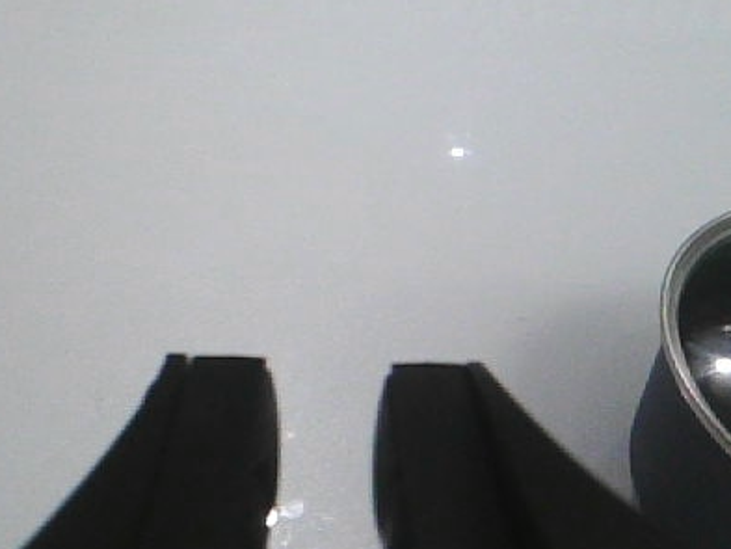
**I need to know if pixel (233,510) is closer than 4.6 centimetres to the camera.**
No.

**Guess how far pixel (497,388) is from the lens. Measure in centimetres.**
10.9

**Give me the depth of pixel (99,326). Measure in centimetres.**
44.1

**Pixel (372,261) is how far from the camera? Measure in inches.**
19.0

